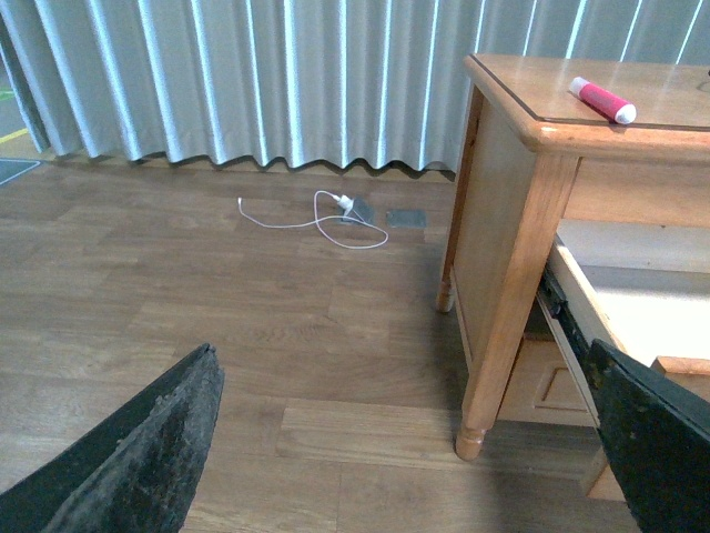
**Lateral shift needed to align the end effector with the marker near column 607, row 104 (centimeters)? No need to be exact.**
20 centimeters right

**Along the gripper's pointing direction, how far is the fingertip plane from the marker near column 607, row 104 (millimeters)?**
314 millimeters

